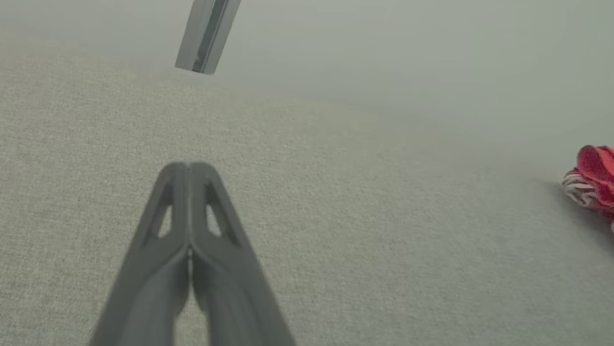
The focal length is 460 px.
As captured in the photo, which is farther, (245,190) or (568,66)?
(568,66)

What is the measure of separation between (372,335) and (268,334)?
21.4 centimetres

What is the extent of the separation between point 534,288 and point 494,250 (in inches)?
1.32

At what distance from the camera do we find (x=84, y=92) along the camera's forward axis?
33.3cm

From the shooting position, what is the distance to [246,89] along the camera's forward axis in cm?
46.1

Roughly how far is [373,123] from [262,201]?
0.239 metres

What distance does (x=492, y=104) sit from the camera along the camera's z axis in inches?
37.17

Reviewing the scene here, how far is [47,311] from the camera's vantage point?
190mm

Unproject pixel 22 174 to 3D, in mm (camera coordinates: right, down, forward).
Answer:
(-160, 3, 238)

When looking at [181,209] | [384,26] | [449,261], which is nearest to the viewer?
[181,209]

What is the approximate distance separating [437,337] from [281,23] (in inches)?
22.55

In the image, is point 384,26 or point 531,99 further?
point 531,99

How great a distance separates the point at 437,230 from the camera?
0.376 m

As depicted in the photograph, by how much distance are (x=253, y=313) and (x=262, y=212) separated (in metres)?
0.233

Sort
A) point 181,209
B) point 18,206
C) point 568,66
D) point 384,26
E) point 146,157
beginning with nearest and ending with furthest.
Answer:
point 181,209, point 18,206, point 146,157, point 384,26, point 568,66

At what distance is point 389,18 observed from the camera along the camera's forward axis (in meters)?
0.784

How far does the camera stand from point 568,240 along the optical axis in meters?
0.463

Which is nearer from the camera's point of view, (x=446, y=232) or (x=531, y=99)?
(x=446, y=232)

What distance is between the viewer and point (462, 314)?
31.5 cm

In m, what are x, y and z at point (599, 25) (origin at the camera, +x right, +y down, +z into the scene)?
(0.491, -0.254, 0.884)

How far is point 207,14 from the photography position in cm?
69.2

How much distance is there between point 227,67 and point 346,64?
0.205 m

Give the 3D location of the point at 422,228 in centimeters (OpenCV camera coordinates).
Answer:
(7.9, 3.8, 36.9)
